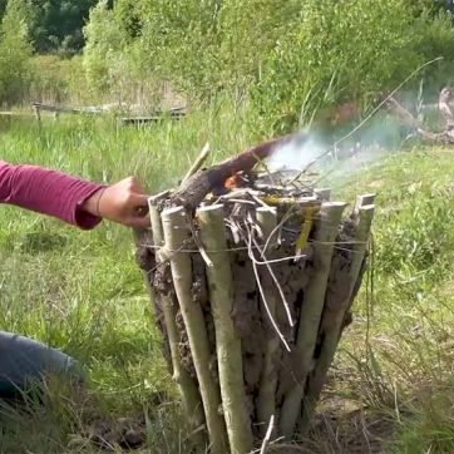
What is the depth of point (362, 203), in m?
2.496
